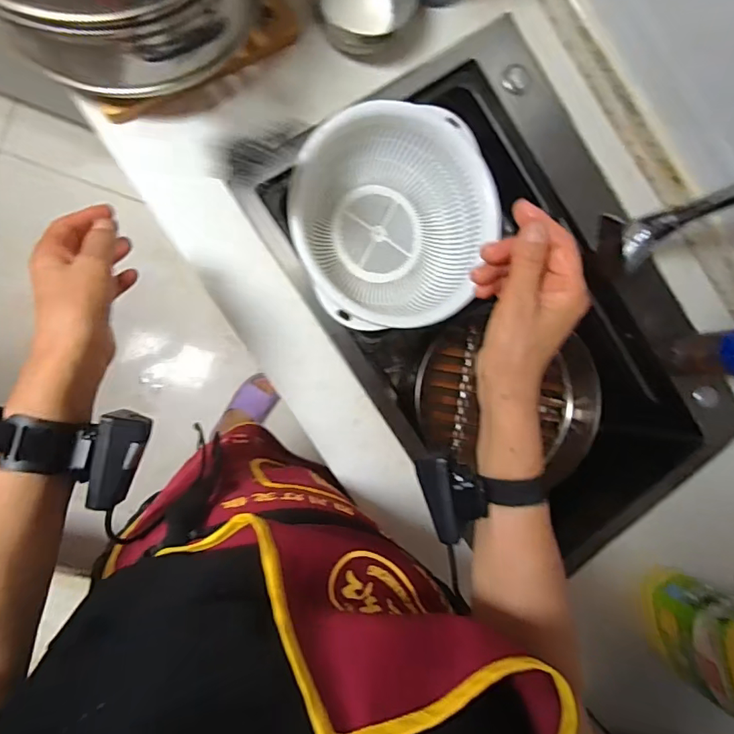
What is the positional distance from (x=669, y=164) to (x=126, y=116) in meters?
0.679

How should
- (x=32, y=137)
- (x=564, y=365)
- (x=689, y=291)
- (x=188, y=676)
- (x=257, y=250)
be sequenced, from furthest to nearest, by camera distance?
(x=32, y=137) → (x=564, y=365) → (x=689, y=291) → (x=257, y=250) → (x=188, y=676)

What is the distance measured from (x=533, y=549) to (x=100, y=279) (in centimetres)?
37.2

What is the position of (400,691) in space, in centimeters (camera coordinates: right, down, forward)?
(1.6, 16.1, 24.1)

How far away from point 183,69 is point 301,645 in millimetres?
585

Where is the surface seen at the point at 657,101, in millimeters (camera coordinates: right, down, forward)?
(372, -338, 662)

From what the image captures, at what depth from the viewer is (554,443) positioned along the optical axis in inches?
34.44

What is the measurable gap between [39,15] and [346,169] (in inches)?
13.27

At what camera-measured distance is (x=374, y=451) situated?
2.051 ft

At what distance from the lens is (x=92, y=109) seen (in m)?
0.563

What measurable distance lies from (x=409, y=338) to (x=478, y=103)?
364 millimetres

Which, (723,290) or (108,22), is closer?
(108,22)

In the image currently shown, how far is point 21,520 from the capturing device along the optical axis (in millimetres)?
318

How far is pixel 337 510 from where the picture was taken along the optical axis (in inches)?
18.42

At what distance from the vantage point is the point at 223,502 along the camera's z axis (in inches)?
17.38

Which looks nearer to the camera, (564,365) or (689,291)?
(689,291)

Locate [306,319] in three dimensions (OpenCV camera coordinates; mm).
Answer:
(-75, -56, 616)

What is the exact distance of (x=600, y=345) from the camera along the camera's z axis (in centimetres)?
77.7

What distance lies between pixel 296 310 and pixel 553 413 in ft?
1.771

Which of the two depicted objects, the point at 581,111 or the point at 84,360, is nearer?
the point at 84,360

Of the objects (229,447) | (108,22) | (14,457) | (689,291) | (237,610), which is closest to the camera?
(237,610)

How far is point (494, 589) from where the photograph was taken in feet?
1.237

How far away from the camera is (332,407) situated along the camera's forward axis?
24.58 inches
